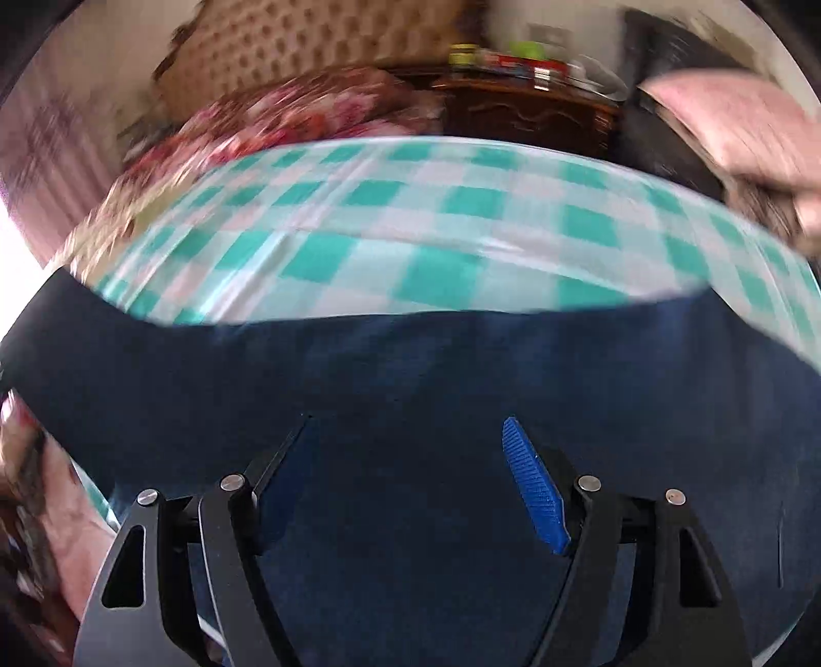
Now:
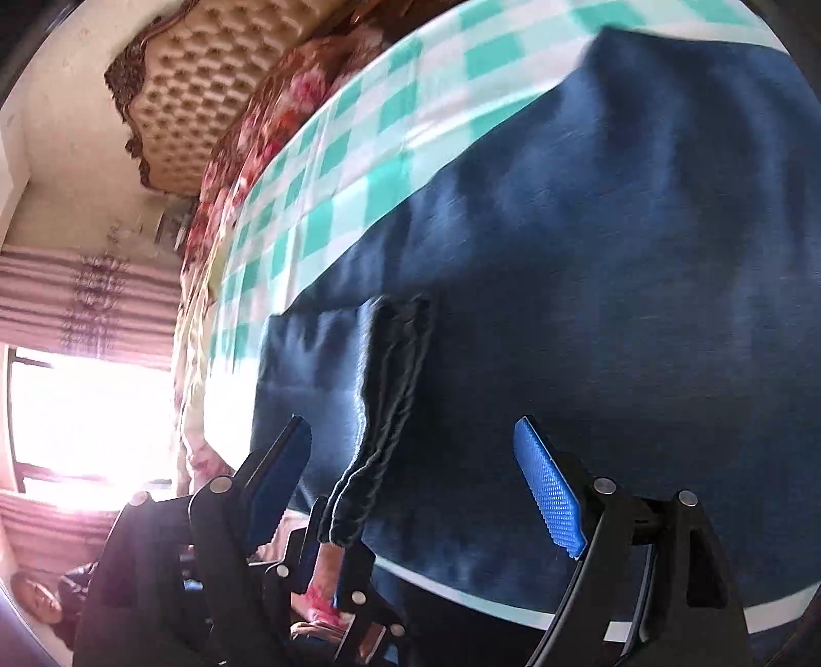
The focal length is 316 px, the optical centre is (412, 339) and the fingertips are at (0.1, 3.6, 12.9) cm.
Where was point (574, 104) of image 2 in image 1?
[670, 332]
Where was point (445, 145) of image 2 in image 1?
[527, 283]
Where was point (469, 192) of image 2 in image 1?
[561, 354]
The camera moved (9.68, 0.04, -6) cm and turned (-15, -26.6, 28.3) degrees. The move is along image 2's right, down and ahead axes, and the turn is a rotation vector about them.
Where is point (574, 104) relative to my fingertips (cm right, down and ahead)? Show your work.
Same point in image 1: (670, 332)
Lens distortion: too large to triangulate
Depth ≈ 11.3 cm
Right of the camera ≈ 8.4 cm
Down from the camera ≈ -12.1 cm
Offset = (right, down, depth) - fingertips = (8.4, -12.1, 11.3) - (0.1, 3.6, 12.9) = (8.3, -15.7, -1.6) cm
If I closed now, would that point be between the fingertips? no
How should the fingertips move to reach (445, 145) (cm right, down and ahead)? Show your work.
Same point in image 1: (527, 283)
Lens distortion: noticeable, but triangulation still works here
Without the rotation = (527, 283) rotated by (15, 26.6, -28.3) degrees = (677, 33)
Shift in x = 677 - 445 = 232 px
Pixels from centre = 677 - 412 = 265 px
Depth = (focal length * move right - pixels from centre * move ahead) / shift = (316 * 9.68 - 265 * (-6)) / 232 = (3058.88 - (-1590)) / 232 = 4648.88 / 232 = 20.0 cm
Right of the camera ≈ 2.4 cm
Down from the camera ≈ -14.2 cm
Offset = (right, down, depth) - fingertips = (2.4, -14.2, 20.0) - (0.1, 3.6, 12.9) = (2.3, -17.8, 7.1) cm
If I closed now, would that point be between the fingertips? no
